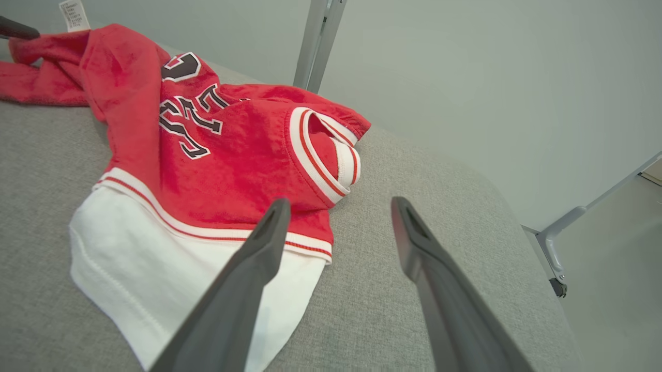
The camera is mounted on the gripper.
1. Tell me the distance between the camera and the metal post @ (313,41).
a) 15 inches
b) 25 inches
b) 25 inches
2. Pick the nearer of the garment @ (232,170) and the point at (332,81).
a) the point at (332,81)
b) the garment @ (232,170)
b) the garment @ (232,170)
3. The point at (556,222): less than 83 inches from camera?
a) Yes
b) No
a) Yes
4. So how far away from us is the point at (356,35) in this picture?
a) 7 inches
b) 24 inches
c) 13 inches
d) 4 inches
b) 24 inches
5. Next, the distance between the garment @ (232,170) and the point at (365,261).
a) 5 inches
b) 3 inches
a) 5 inches
6. From where this photo was taken, how far away is the point at (53,232)?
a) 11 inches
b) 6 inches
b) 6 inches
7. Which object lies further away from the lens, the point at (539,325) or the point at (137,85)?
a) the point at (137,85)
b) the point at (539,325)
b) the point at (539,325)
8. How far into the scene is the point at (365,261), counting from the camera?
a) 4 inches
b) 9 inches
c) 6 inches
b) 9 inches
